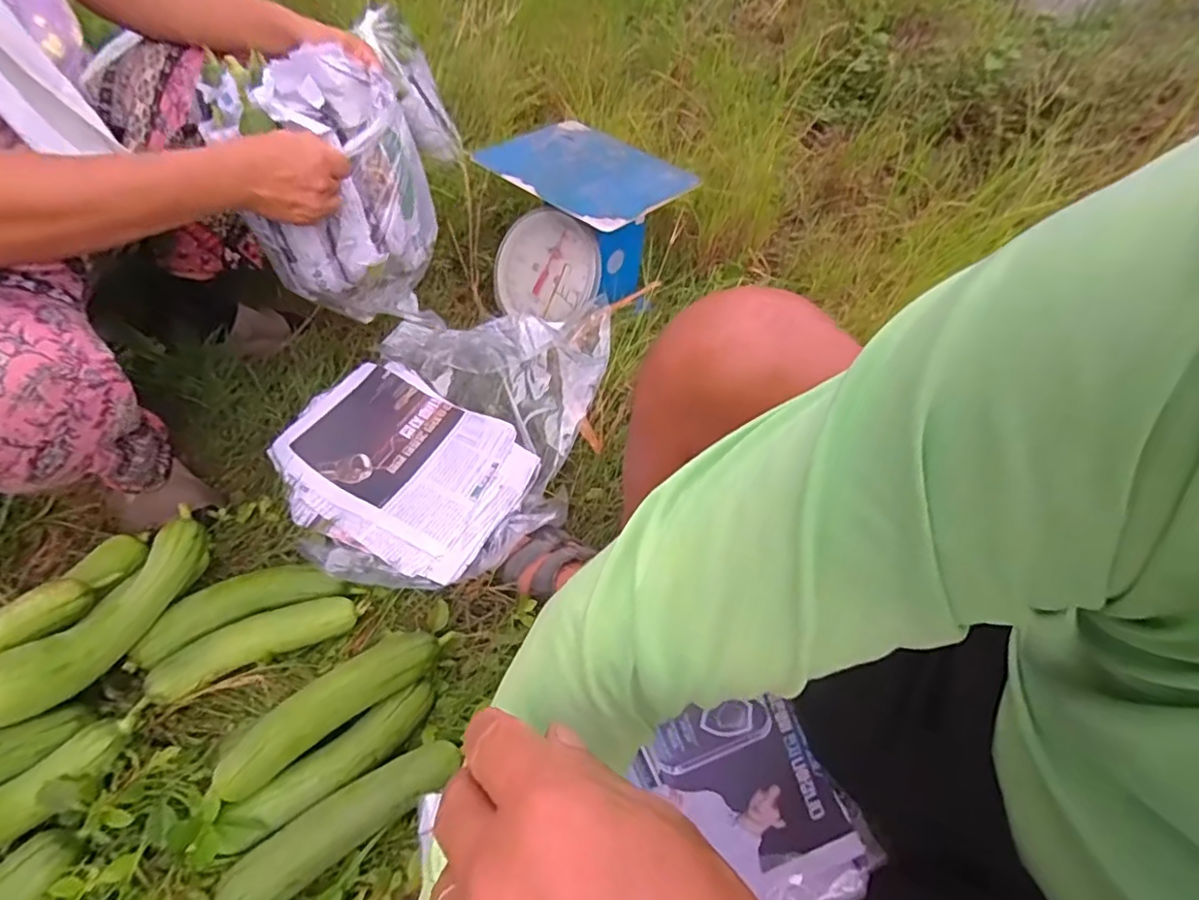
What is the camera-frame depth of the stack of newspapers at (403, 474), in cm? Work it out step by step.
Opposite edges: (296, 417), (500, 523)
Physical size across the view ≈ 31.1 cm
Size in the image = √((500 - 296)² + (523 - 417)²) = 230 px
Focal length ≈ 600 px
Depth = focal length × physical size / size in the image = 600 × 31.1 / 230 = 81.1 cm
